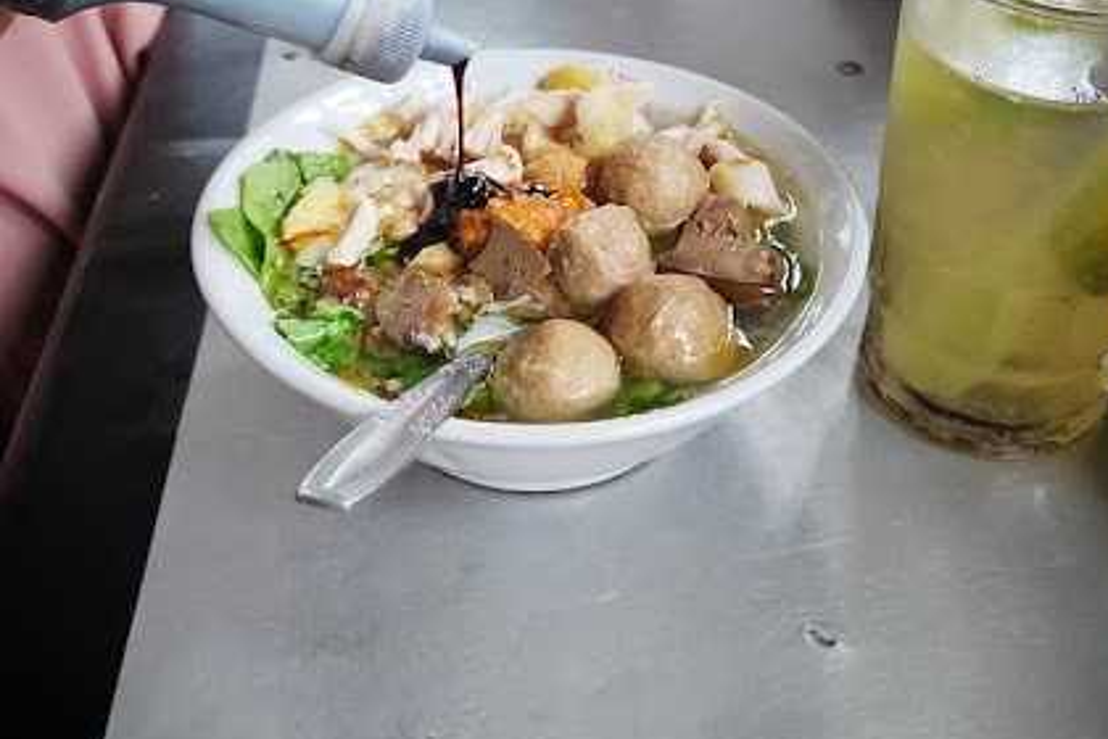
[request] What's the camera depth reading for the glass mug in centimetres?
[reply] 50.8 cm.
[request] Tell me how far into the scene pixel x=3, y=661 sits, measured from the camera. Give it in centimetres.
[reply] I'd say 60.8 cm.
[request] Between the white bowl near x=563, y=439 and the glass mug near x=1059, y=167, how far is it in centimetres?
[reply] Around 15.9 cm, point to point.
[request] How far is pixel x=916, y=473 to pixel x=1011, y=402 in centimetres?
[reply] The distance is about 3.6 cm.
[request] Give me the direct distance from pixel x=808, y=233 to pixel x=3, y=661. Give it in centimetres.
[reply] Straight line: 31.2 cm.
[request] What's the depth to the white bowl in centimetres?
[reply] The white bowl sits about 48.4 cm away.
